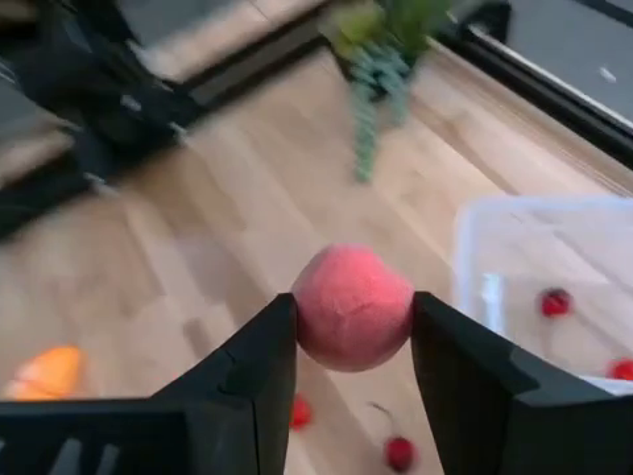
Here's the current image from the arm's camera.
### Could you tell me the width of the pink fuzzy fruit seen at (352, 294), in inches? Answer in JSON.
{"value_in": 1.2}

### Work out which of the red cherry seen at (631, 370) and the pink fuzzy fruit seen at (352, 294) is closer to the camera. Answer in JSON.
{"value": "pink fuzzy fruit"}

